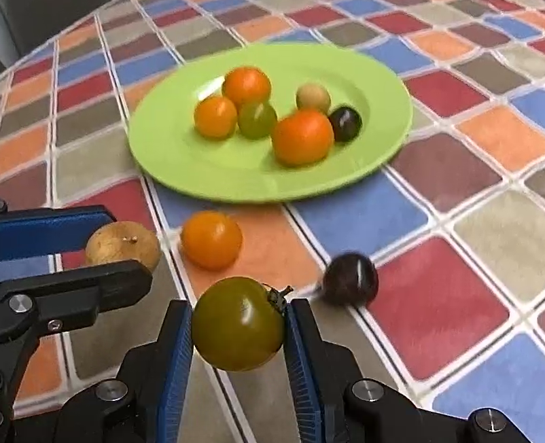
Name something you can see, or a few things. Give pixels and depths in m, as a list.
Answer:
- green tomato (239, 323): 0.112 m

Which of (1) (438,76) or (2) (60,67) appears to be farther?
(2) (60,67)

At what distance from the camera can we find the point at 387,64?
381mm

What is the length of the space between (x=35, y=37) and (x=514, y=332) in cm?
118.3

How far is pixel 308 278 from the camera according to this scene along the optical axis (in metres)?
0.224

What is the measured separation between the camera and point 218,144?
30.7 cm

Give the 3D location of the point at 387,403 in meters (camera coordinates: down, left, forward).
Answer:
(0.037, -0.024, 0.078)

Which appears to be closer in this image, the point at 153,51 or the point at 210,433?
the point at 210,433

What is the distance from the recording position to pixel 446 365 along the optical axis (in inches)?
7.11

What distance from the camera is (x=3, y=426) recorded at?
0.206 feet

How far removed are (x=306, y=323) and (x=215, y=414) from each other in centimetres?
9.7

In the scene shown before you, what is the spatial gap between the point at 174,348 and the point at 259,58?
0.339m

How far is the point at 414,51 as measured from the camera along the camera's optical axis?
0.400 m

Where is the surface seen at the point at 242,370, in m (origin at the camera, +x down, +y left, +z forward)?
(0.044, 0.008, 0.118)

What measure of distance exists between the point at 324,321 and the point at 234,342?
0.102m

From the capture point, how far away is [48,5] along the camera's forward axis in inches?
36.70

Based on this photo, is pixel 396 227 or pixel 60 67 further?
pixel 60 67

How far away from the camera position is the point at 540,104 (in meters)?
0.319
